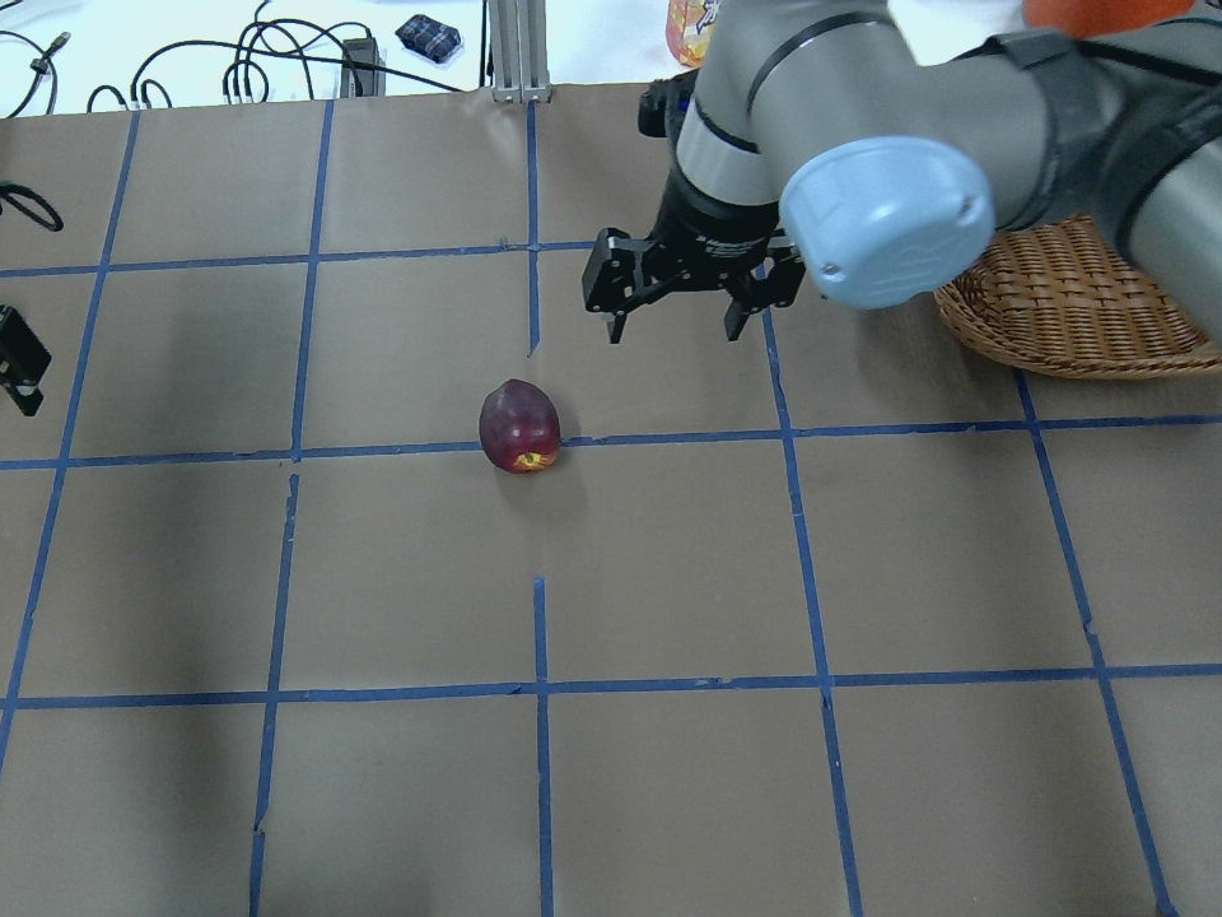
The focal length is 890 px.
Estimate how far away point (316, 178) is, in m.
1.040
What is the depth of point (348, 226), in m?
1.008
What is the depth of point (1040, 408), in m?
0.869
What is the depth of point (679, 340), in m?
0.920
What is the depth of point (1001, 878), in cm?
71.1
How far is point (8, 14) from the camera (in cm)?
130.7
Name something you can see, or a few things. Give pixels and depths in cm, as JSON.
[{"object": "aluminium frame post", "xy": [517, 28], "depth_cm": 97.3}]
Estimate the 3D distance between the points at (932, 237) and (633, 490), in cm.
51.4
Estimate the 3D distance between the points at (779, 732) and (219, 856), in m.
0.483
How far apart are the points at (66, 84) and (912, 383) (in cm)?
116.6
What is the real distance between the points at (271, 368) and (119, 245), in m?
0.257
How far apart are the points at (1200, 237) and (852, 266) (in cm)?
12.4
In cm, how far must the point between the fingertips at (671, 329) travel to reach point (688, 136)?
19.8
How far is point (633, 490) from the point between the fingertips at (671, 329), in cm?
21.9
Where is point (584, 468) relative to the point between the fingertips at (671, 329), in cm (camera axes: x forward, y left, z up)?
18.6, 5.2, -10.9
